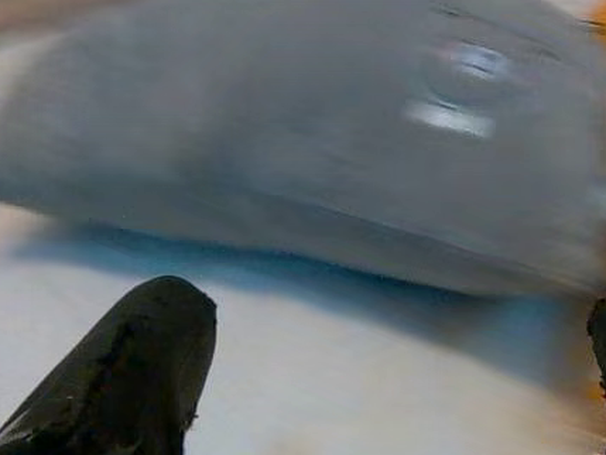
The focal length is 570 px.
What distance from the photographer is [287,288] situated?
34.1 cm

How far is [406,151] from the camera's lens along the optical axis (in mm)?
247

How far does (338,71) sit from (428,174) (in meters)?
0.071

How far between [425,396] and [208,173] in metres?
0.153

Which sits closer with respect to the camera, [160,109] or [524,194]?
[524,194]

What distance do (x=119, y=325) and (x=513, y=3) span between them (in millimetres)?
294

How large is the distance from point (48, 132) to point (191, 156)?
9.7 centimetres

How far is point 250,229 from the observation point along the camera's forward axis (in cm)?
31.1

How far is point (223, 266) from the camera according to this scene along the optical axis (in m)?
0.368

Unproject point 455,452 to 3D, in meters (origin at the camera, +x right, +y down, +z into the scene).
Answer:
(0.067, 0.099, 0.241)

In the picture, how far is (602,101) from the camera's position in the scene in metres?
0.282

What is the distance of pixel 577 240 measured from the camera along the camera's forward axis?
0.721 feet

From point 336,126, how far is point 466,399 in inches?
5.57

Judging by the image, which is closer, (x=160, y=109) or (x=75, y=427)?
(x=75, y=427)

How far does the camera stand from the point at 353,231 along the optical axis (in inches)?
10.42

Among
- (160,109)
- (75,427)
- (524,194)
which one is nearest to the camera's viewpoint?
(75,427)

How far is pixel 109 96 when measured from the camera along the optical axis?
325mm

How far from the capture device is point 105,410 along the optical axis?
0.066m

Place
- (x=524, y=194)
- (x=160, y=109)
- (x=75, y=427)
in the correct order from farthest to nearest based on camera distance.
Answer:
1. (x=160, y=109)
2. (x=524, y=194)
3. (x=75, y=427)

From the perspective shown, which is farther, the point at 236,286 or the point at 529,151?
the point at 236,286

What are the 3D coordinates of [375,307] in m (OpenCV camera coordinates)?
(0.041, 0.045, 0.317)

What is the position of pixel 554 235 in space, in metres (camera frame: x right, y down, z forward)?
(0.100, 0.003, 0.219)

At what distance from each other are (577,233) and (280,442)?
0.162m
